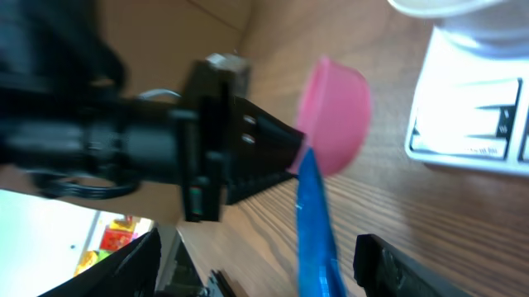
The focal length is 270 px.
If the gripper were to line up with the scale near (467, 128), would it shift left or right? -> Should be right.
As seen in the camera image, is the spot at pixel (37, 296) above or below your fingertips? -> In the camera image, the spot at pixel (37, 296) is below the fingertips.
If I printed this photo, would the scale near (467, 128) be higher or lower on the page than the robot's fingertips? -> In the photo, the scale near (467, 128) appears higher than the robot's fingertips.
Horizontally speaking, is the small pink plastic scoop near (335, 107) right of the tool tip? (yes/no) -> yes
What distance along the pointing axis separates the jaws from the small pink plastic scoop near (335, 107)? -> Around 5.9 centimeters forward.
